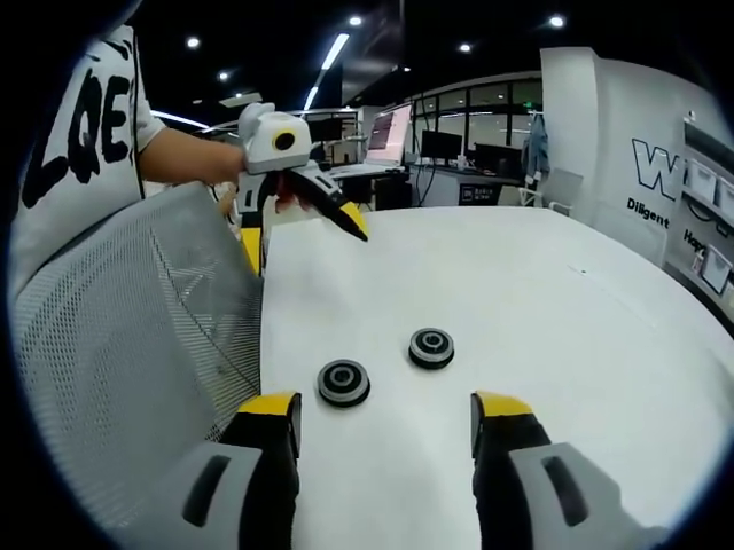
### Can you tell how far the spot at pixel (334, 321) is from the camera in cm? Digits only.
27.4

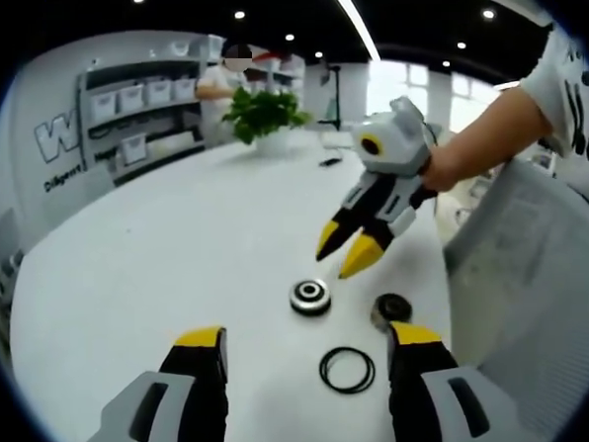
### Can you tell how far the spot at pixel (325, 53) is from the camera in cm? Digits only.
380.8

